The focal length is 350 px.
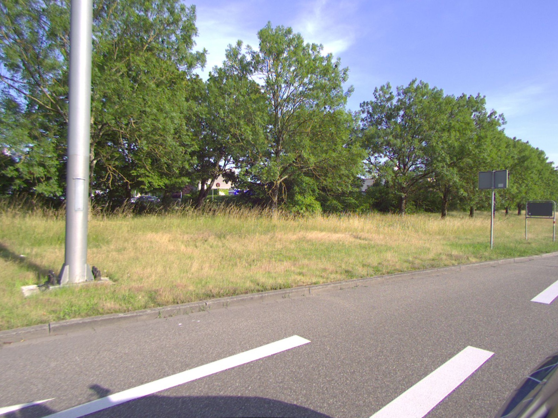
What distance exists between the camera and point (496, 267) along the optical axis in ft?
30.5

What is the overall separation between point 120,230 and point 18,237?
2.55 m

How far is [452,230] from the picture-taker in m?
20.1

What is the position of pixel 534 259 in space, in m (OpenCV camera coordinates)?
(7.70, 1.48, 10.94)

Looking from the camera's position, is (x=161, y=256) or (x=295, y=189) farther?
(x=295, y=189)

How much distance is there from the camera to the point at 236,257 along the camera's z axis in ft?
29.7

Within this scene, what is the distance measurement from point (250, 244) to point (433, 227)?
12.9 m

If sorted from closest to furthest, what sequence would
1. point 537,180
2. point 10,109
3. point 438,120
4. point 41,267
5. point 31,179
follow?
point 41,267, point 31,179, point 10,109, point 438,120, point 537,180

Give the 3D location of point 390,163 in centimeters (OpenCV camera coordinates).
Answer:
(803, -314, 2550)

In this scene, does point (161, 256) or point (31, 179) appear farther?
point (31, 179)

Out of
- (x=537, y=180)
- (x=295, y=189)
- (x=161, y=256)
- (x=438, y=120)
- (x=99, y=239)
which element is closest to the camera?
(x=161, y=256)

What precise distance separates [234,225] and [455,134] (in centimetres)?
2084

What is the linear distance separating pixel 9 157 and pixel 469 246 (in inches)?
602

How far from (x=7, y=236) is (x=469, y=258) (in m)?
12.6

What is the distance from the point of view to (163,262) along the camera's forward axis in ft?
25.4

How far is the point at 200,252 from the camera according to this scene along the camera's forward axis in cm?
927

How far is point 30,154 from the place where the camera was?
9.34 meters

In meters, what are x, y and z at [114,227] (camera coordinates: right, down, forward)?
(-5.30, 0.57, 10.90)

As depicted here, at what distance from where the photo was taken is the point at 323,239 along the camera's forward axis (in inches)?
516

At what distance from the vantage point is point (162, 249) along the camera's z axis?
30.3 feet

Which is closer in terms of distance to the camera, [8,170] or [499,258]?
[8,170]

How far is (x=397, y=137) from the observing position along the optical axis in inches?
1177

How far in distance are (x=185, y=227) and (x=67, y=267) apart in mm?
6816
